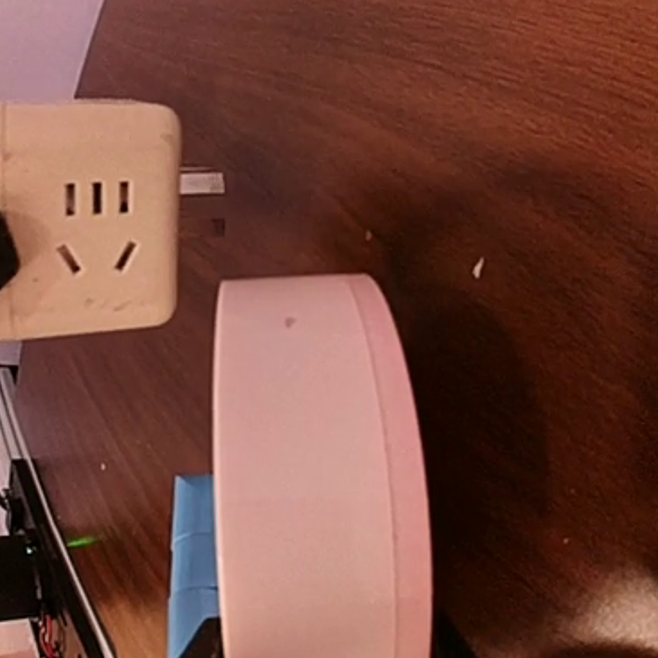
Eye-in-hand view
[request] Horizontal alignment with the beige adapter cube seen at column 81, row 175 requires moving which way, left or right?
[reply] The lateral correction needed for the beige adapter cube seen at column 81, row 175 is to the left.
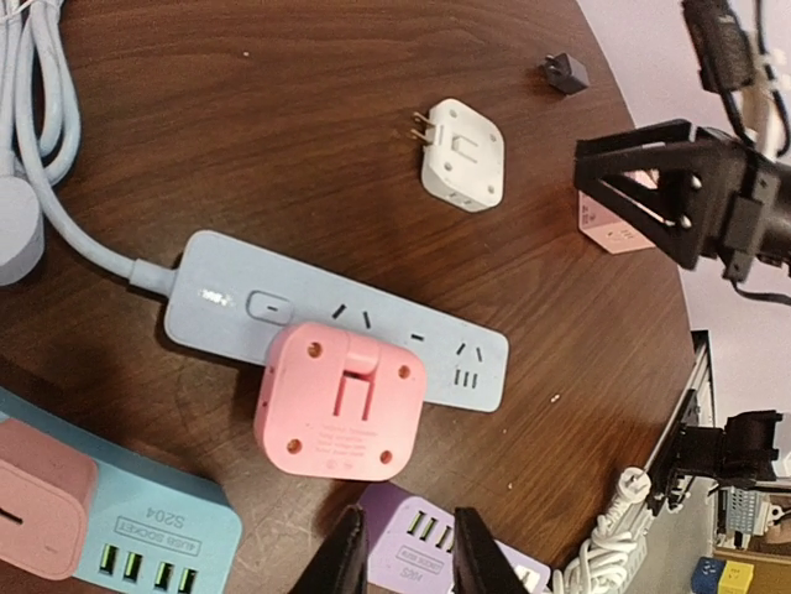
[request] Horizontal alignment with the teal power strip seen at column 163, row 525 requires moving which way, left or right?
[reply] The lateral correction needed for the teal power strip seen at column 163, row 525 is to the left.
